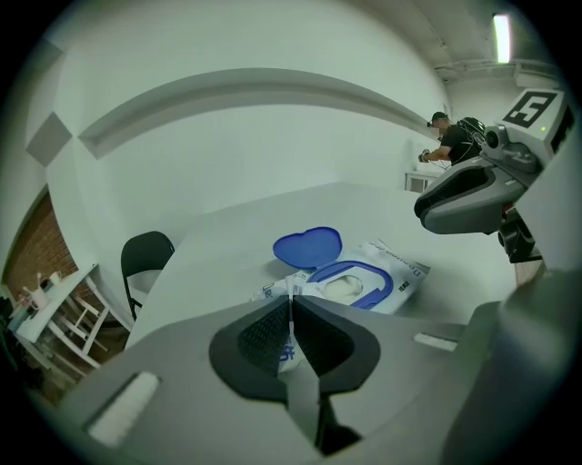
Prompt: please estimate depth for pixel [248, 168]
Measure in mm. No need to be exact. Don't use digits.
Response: Seven hundred thirty-four millimetres.

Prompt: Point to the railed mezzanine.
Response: Railed mezzanine not found.

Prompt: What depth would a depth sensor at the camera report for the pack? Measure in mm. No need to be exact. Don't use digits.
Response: One hundred twenty-five millimetres.

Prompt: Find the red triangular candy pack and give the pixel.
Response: Not found.

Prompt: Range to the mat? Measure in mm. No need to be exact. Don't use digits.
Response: Not in view.

